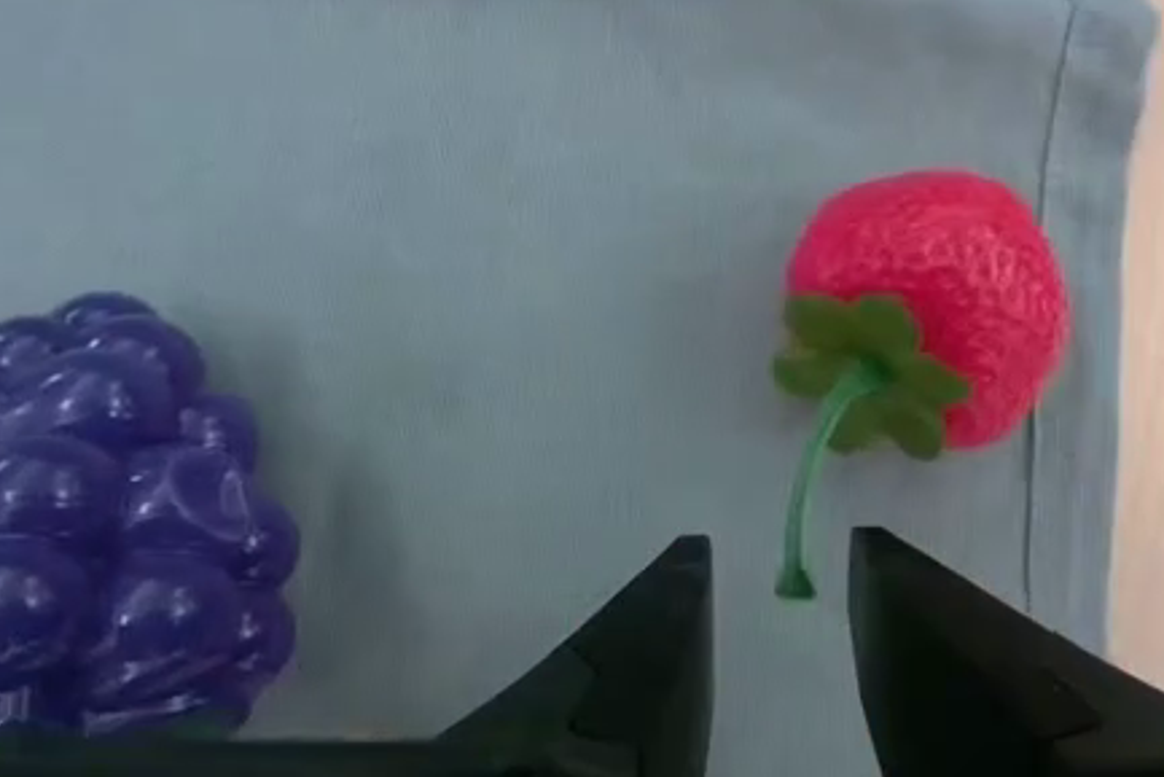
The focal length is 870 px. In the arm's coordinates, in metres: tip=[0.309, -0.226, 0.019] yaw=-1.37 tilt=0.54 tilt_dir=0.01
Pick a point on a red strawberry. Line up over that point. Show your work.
Red strawberry: at (944, 299)
Where the gripper would land: (746, 569)
Error right in the picture ≈ 0.021 m
Error up in the picture ≈ 0.033 m
Picture right, in the arm's axes = (cos(yaw), sin(yaw)) = (cos(-1.37), sin(-1.37)) = (0.199, -0.980)
Picture up, in the arm's axes = (-sin(yaw), cos(yaw)) = (0.980, 0.199)
Move = error right × picture right + error up × picture up = 0.021 × (0.199, -0.980) + 0.033 × (0.980, 0.199) = (0.037, -0.014) m
Goal = tip + move = (0.309, -0.226) + (0.037, -0.014) = (0.346, -0.240) m
Length of the move = √(0.037² + (-0.014)²) = 0.040 m
Lined up already (within 0.02 m)? 0.040 ≥ 0.02, so no
